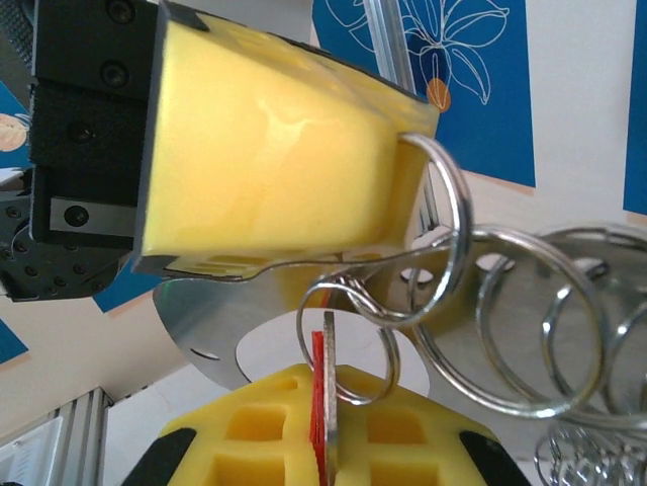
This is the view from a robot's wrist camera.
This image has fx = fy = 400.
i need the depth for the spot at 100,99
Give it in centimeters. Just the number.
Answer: 9.8
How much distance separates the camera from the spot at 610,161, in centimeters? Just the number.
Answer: 46.9
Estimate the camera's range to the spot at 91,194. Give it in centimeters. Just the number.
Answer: 10.7
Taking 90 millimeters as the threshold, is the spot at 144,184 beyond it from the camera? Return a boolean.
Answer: False
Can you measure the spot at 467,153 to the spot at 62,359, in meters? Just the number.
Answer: 0.775
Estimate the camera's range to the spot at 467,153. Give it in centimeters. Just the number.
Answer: 68.8
